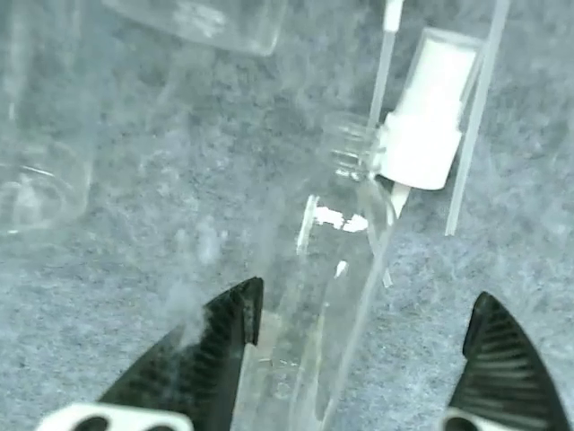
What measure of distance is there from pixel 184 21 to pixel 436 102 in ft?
0.251

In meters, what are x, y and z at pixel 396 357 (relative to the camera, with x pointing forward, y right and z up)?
(0.173, 0.042, -0.060)

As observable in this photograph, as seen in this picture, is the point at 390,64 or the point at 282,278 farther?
the point at 282,278

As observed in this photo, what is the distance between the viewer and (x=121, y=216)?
0.483 feet

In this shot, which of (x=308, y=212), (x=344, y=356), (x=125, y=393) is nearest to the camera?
(x=125, y=393)

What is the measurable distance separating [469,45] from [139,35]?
0.097 metres

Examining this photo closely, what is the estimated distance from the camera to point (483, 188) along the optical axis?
137 millimetres

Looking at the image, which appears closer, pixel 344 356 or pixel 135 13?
pixel 135 13

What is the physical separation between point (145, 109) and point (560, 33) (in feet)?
0.418

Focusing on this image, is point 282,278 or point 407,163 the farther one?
point 282,278

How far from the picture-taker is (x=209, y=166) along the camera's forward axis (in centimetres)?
13.8

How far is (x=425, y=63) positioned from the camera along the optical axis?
109mm

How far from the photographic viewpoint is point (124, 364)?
7.06 inches

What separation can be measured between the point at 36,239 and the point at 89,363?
0.062 meters

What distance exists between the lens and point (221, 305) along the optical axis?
10.8 cm

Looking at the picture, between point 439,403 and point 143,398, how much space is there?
15.1cm

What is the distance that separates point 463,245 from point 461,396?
0.075 meters

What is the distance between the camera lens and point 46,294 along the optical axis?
6.43 inches

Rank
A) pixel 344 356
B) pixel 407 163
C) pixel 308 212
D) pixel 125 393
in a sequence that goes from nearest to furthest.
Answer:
pixel 125 393 → pixel 407 163 → pixel 308 212 → pixel 344 356

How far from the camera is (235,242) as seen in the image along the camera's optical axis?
15.0cm

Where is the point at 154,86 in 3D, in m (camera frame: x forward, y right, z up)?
(0.127, -0.045, 0.041)

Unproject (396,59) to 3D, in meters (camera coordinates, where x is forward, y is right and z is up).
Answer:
(0.121, 0.030, 0.047)

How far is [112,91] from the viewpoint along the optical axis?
0.128 metres
